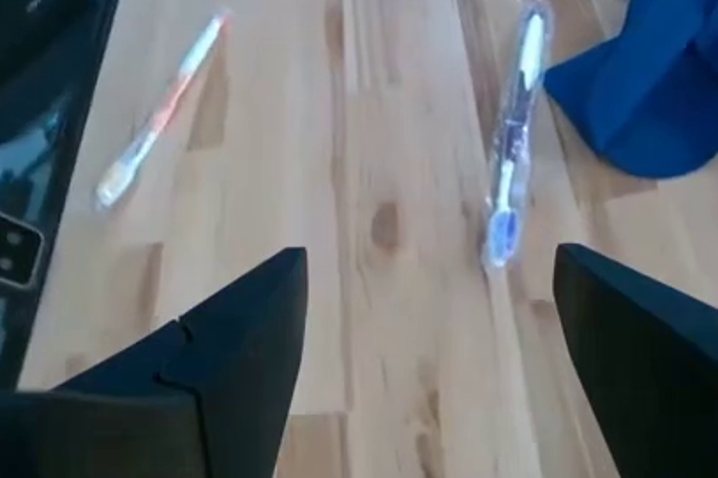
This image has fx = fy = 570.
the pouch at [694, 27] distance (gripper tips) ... 0.283 m.
